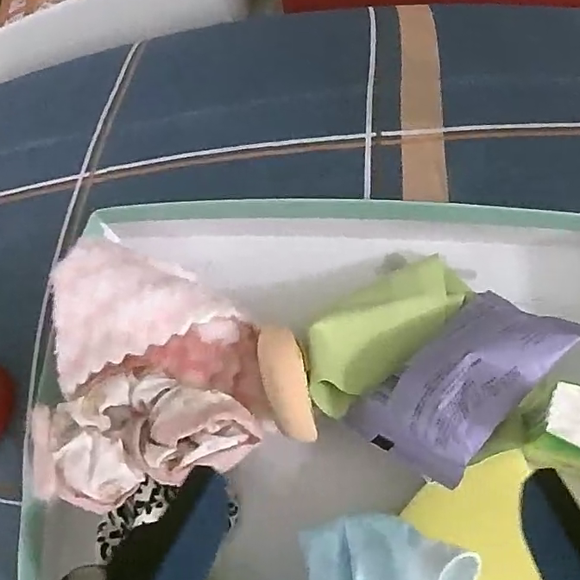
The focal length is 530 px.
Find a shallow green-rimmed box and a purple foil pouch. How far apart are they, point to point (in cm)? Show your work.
Shallow green-rimmed box: pixel (284, 260), depth: about 27.8 cm
Purple foil pouch: pixel (490, 353), depth: about 20.6 cm
Offset in the image plane: about 10.4 cm
Depth offset = 27.8 - 20.6 = 7.2 cm
Total distance = sqrt(offset in the image plane^2 + depth offset^2) = sqrt(10.4^2 + 7.2^2) = 12.6 cm
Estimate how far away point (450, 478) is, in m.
0.185
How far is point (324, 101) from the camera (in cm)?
32.2
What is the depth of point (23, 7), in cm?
41.1
